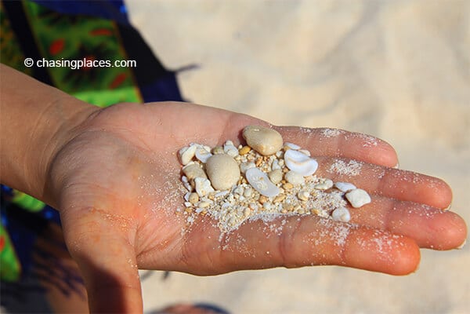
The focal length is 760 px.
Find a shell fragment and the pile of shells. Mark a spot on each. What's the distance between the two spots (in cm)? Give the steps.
Shell fragment: at (261, 182), depth ≈ 30.2 cm
Pile of shells: at (261, 182), depth ≈ 30.2 cm
Gap in the image plane ≈ 0.0 cm
Depth gap = 30.2 − 30.2 = 0.0 cm
Distance = √(gap in the image plane² + depth gap²) = √(0.0² + 0.0²) = 0.0 cm
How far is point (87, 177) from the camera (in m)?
0.275
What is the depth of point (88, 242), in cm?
25.3
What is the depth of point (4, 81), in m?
0.340
